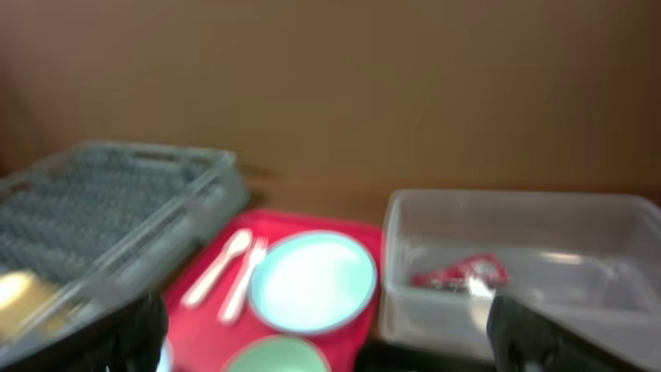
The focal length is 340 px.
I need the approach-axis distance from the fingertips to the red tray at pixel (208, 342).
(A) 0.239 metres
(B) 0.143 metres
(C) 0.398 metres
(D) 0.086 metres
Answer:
A
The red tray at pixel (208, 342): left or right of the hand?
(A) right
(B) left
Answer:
B
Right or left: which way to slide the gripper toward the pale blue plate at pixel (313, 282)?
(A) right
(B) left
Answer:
B
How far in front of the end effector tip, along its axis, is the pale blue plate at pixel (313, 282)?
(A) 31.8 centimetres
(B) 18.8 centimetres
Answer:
A
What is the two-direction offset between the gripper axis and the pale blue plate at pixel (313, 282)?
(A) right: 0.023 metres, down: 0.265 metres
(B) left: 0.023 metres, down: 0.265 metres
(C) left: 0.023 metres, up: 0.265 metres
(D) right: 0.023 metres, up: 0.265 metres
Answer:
B
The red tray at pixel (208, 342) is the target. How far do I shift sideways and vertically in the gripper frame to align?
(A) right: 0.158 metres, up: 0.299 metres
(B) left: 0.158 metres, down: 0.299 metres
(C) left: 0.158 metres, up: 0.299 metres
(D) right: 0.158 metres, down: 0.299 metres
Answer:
B
